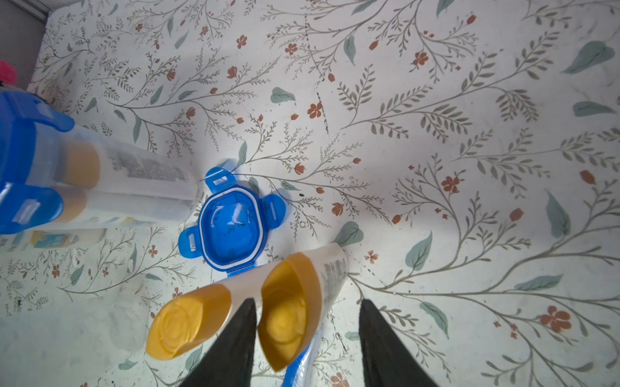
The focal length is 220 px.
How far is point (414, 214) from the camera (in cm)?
18.8
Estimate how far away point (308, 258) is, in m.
0.105
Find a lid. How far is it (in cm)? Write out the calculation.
Position in the image: (237, 216)
Edge pixels: (213, 267), (248, 189)
Span in pixels = √((248 - 213)² + (267 - 189)²) = 85 px
Physical span ≈ 8.6 cm
Depth = focal length · physical span / span in pixels = 220 · 8.6 / 85 = 22.3 cm
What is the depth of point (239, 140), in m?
0.257
